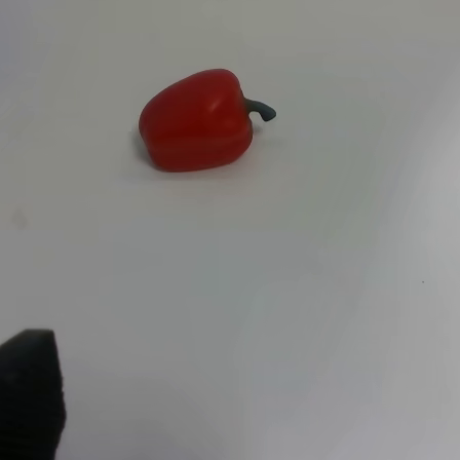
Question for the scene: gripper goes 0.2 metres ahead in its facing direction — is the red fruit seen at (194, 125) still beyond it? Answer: Yep
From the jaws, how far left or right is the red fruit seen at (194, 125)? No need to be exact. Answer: Left: 7 centimetres
